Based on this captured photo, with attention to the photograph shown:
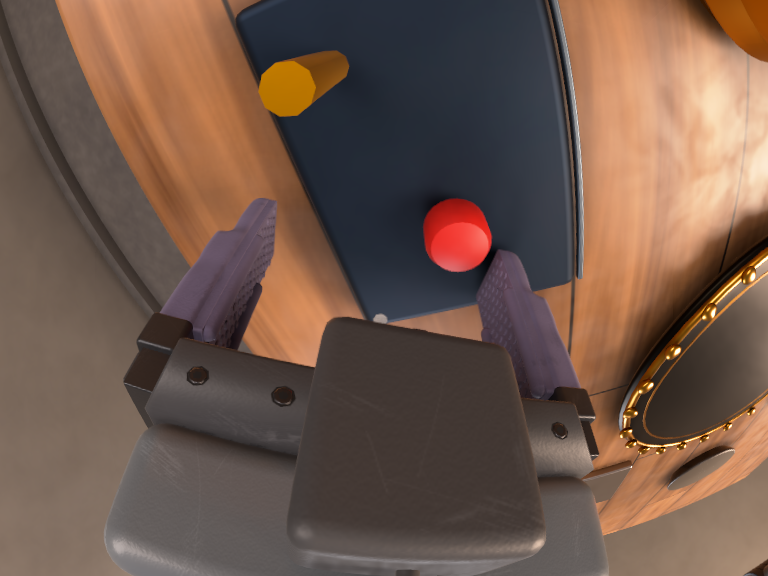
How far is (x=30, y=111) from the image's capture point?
715 mm

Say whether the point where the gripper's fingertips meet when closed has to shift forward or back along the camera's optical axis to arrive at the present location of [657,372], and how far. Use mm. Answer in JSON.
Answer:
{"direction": "forward", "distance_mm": 49}

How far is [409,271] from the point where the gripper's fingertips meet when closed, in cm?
1.7

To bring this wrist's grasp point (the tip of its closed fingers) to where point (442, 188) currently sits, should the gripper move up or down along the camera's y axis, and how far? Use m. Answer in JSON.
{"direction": "up", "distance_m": 0.023}

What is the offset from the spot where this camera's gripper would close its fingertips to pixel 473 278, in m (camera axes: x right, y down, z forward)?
(0.041, 0.012, 0.009)

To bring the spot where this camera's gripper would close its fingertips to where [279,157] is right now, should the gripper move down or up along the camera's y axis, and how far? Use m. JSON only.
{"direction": "up", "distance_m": 0.041}

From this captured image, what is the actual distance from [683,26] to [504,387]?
18.1cm

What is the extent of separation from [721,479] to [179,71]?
3.664ft

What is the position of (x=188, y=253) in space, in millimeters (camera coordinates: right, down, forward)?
(-109, -19, 185)

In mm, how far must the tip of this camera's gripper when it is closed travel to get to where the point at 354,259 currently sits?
14

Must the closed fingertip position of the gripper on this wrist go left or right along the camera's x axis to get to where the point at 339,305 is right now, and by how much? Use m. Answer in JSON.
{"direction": "left", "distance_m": 0.025}

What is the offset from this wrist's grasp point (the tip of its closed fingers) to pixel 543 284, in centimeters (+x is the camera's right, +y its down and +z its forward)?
(7.7, 1.4, 1.0)

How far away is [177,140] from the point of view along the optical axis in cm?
14.4

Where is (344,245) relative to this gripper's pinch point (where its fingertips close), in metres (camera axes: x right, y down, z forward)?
(-0.017, -0.002, 0.001)

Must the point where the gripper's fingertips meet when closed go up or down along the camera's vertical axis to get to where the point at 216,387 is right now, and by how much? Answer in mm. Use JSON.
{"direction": "down", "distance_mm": 35}

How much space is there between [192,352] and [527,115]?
130 mm

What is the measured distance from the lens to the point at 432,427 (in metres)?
0.04

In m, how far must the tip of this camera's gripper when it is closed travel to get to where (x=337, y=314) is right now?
0.07

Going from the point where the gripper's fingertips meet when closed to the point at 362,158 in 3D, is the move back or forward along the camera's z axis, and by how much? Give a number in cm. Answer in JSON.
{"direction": "back", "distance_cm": 2.4}

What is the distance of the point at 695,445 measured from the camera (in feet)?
1.16
